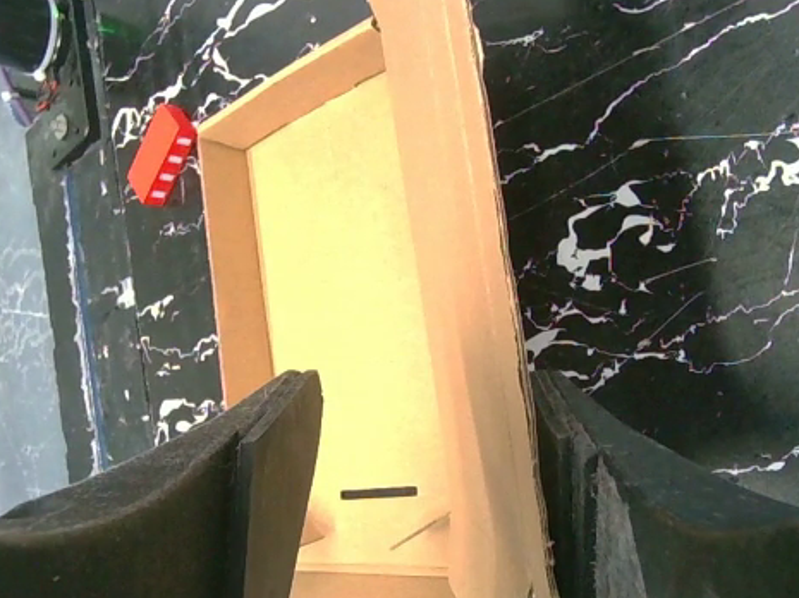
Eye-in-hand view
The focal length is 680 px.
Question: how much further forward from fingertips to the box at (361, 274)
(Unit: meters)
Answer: Approximately 0.136 m.

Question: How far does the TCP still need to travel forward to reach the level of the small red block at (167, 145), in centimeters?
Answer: Approximately 25.5 cm.

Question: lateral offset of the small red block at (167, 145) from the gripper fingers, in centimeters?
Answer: Left: 16.0 cm.

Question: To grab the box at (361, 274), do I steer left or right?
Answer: Left.

